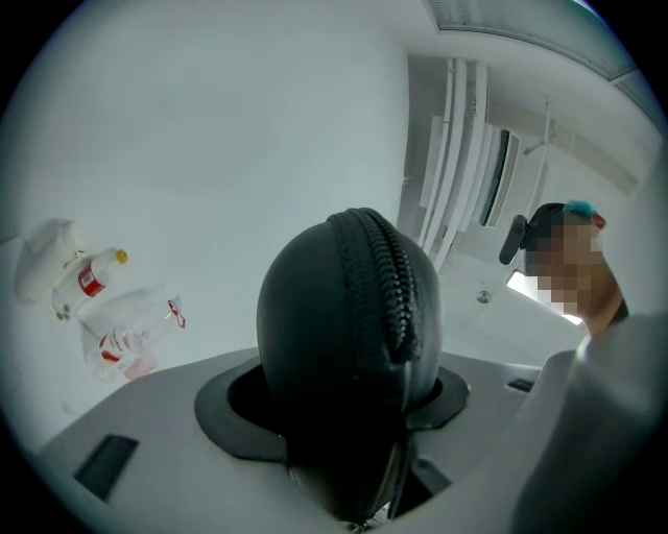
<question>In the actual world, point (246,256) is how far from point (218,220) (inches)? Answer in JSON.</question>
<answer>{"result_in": 5.7}</answer>
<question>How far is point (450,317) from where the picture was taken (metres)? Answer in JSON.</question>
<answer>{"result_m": 2.398}</answer>
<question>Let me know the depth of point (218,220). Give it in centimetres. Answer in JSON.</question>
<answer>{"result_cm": 35.5}</answer>
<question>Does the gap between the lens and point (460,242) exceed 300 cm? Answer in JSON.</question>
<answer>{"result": false}</answer>
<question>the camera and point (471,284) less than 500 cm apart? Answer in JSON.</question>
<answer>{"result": true}</answer>
